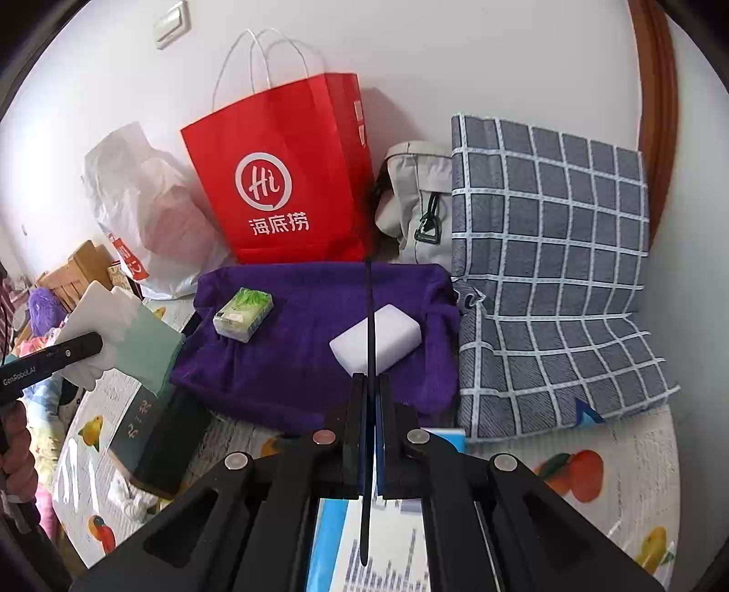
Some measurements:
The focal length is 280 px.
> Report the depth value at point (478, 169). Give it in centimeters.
About 22.6 cm.
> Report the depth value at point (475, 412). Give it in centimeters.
About 20.7 cm.
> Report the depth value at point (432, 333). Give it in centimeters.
About 26.9 cm.
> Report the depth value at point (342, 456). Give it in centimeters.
About 7.1 cm.
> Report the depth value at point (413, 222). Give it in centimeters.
About 34.2 cm.
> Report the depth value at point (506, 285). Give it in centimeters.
About 26.0 cm.
